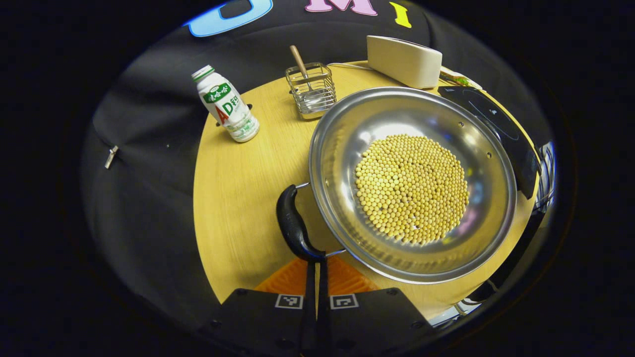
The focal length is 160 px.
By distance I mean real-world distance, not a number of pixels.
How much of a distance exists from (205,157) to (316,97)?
0.28m

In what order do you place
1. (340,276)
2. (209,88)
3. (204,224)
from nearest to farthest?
(340,276) → (209,88) → (204,224)

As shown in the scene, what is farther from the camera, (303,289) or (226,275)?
(226,275)

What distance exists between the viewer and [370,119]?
0.678 ft

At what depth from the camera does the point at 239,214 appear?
0.712ft

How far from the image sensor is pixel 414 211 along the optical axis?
0.540 feet

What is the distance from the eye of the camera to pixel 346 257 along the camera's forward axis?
167 mm

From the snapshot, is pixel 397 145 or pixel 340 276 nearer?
pixel 340 276

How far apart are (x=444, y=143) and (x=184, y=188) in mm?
854

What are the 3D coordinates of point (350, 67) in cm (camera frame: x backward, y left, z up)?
(-40.5, -11.9, 44.7)

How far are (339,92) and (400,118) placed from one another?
0.20m

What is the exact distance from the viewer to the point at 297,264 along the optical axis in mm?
112

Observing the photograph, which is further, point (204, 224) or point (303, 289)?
point (204, 224)

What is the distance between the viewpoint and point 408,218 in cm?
16.2

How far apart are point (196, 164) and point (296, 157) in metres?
0.25

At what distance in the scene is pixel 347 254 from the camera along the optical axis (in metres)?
0.17

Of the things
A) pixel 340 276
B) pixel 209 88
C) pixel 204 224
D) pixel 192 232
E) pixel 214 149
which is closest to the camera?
pixel 340 276

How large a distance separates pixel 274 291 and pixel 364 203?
14.6 cm

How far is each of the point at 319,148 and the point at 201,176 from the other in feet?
0.88

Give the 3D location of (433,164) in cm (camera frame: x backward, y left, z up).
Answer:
(-18.7, -17.3, 2.9)

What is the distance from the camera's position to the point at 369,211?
0.18 meters

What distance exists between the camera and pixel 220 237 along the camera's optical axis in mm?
201

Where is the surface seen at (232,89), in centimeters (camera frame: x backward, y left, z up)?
(-20.2, 14.4, 18.2)
